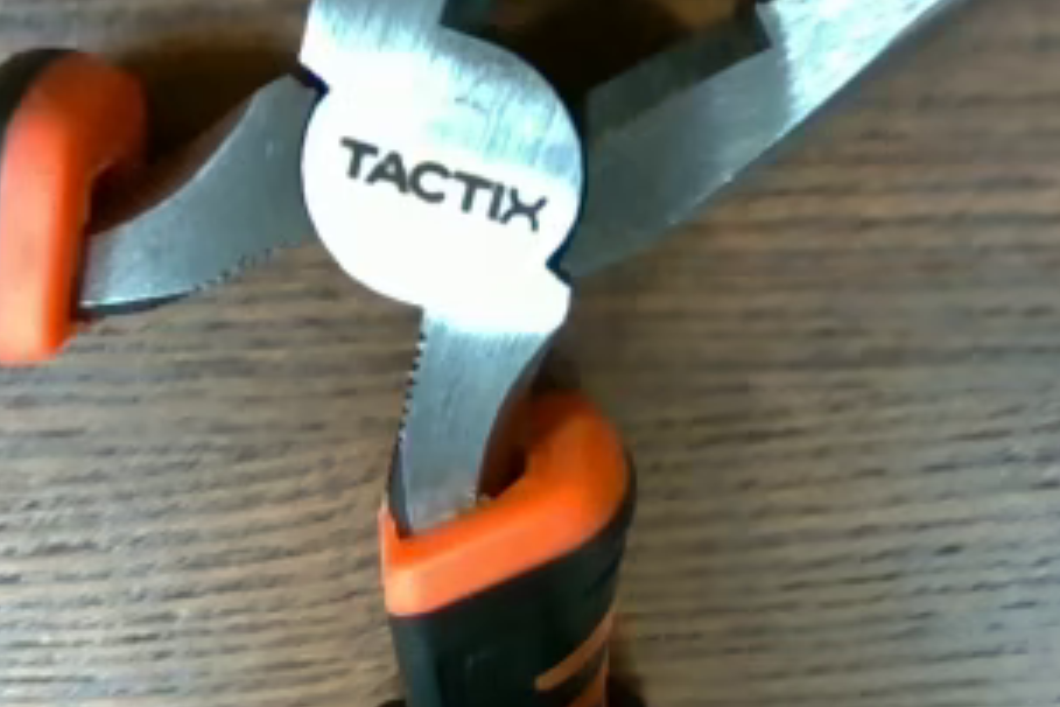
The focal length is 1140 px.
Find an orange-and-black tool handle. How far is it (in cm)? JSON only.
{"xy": [505, 579], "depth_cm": 6.9}
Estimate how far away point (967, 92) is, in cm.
7.6
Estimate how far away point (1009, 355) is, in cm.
8.3
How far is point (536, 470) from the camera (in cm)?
7.1
